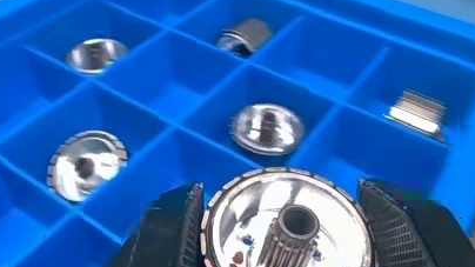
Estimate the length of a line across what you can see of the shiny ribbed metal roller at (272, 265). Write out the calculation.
True size ≈ 3.1 cm
Edges: (205, 265), (375, 265)
Size in pixels = 375 − 205 = 170 px
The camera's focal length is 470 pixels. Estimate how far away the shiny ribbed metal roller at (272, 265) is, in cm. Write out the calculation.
Depth = focal length × true size ÷ size in pixels = 470 × 3.1 ÷ 170 = 8.6 cm
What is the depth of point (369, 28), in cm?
24.5
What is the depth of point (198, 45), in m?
0.244
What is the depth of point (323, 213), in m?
0.092
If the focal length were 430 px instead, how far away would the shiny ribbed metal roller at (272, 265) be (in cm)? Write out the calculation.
Depth = focal length × true size ÷ size in pixels = 430 × 3.1 ÷ 170 = 7.8 cm
